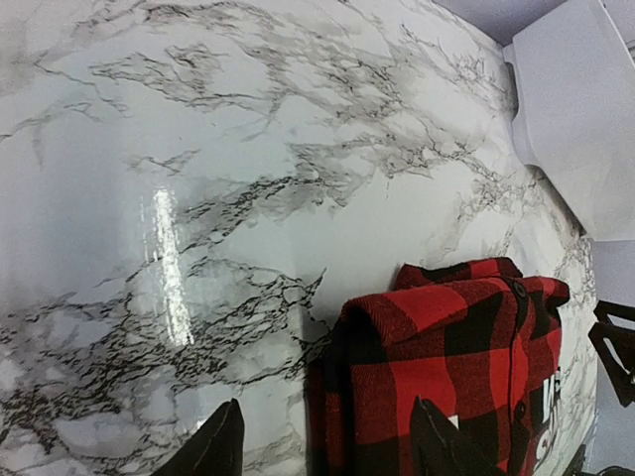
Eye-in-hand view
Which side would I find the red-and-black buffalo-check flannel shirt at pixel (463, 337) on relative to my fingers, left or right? right
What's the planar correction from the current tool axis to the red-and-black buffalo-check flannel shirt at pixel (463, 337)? 7.6 centimetres to the right, 3.0 centimetres down
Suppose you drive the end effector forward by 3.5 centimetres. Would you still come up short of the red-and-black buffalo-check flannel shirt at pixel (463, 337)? yes
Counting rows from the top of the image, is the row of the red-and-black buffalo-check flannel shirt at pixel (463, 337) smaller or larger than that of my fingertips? smaller
